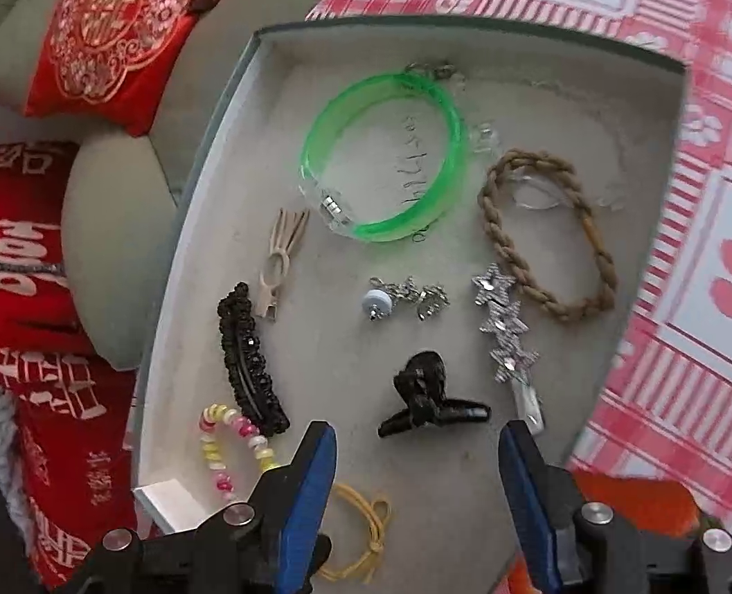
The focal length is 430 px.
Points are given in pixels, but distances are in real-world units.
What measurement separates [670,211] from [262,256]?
18.5cm

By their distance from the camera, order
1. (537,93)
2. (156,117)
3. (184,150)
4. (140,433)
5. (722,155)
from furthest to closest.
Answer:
(156,117)
(184,150)
(140,433)
(537,93)
(722,155)

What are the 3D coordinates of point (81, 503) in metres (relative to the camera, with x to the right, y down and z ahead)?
(-0.693, 0.463, 0.755)

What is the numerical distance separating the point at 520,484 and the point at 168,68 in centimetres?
64.7

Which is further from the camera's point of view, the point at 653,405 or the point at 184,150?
the point at 184,150

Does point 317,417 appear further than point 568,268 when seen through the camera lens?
Yes

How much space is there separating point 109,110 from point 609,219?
689 millimetres

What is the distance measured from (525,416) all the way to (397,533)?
0.08m

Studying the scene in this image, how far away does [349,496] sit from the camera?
0.569 ft

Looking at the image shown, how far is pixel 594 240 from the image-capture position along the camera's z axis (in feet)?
0.41

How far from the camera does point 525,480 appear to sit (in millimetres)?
80

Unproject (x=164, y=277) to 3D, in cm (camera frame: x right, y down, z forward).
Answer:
(-11.1, -1.2, 21.7)

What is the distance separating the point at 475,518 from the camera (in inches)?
5.78

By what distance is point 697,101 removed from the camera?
11.4 centimetres

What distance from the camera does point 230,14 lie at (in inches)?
16.76

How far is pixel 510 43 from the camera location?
133 millimetres

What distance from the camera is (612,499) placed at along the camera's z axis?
0.12 m

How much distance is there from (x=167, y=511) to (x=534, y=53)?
0.30 m

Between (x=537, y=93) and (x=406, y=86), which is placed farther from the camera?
(x=406, y=86)

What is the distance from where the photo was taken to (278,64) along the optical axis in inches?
8.35

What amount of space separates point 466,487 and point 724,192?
15.0 cm

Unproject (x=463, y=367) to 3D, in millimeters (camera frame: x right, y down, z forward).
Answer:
(36, 26, 154)

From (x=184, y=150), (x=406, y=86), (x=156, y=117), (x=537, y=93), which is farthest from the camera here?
(x=156, y=117)
